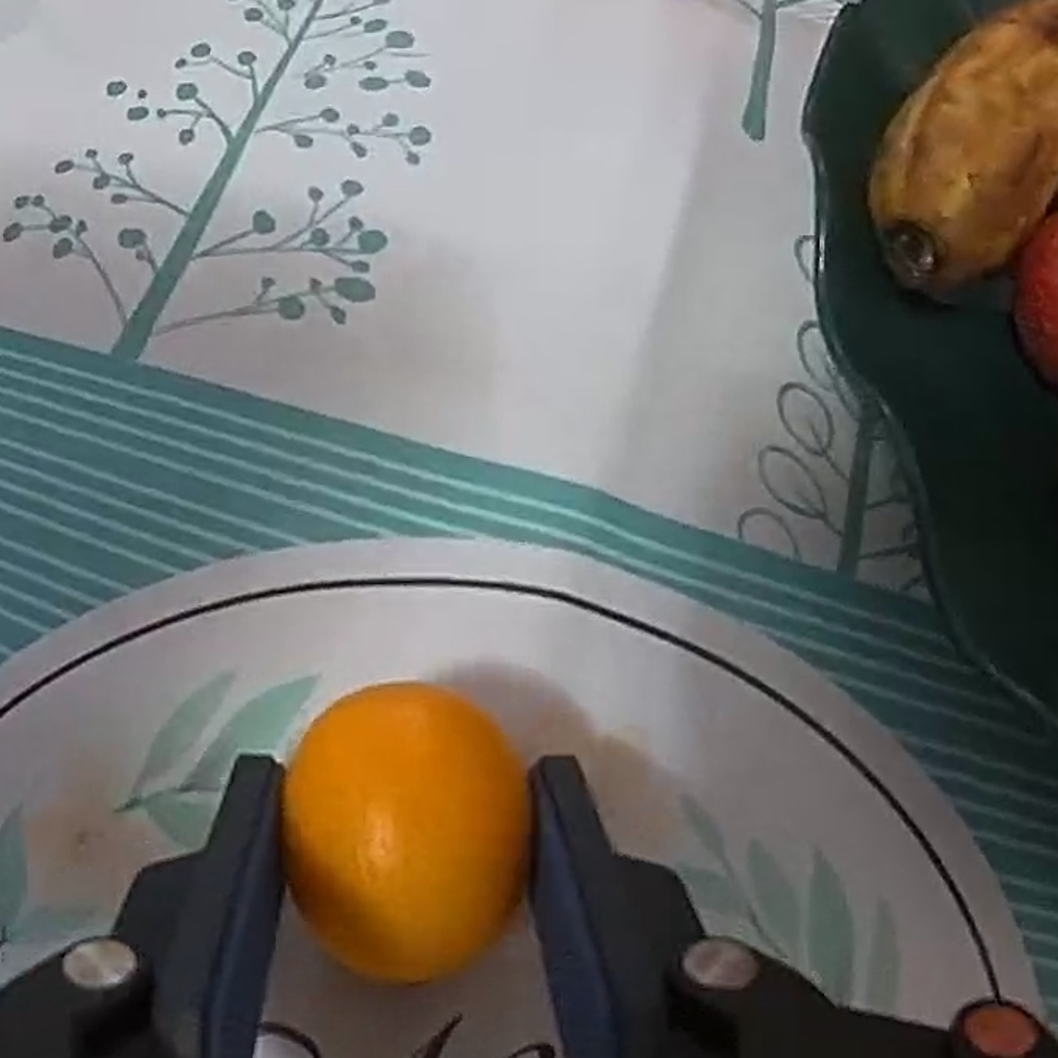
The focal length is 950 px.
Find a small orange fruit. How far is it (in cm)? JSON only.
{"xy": [404, 809], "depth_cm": 10.2}
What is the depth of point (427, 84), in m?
0.184
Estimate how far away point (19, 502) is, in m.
0.155
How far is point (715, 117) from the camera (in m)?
0.174
